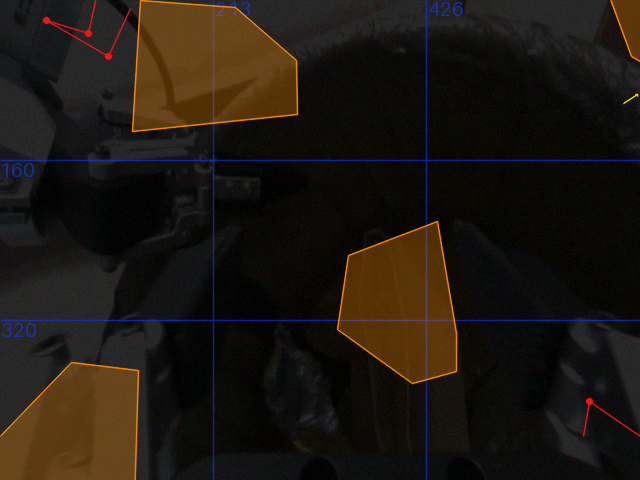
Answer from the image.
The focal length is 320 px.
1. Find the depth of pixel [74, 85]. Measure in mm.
652 mm
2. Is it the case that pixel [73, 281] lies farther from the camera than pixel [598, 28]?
Yes
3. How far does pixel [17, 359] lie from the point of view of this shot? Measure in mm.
648 mm
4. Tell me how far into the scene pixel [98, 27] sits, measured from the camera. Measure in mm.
627 mm
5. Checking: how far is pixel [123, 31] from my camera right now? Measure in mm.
643 mm
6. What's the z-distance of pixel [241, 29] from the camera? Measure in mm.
708 mm
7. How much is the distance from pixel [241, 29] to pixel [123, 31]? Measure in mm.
230 mm
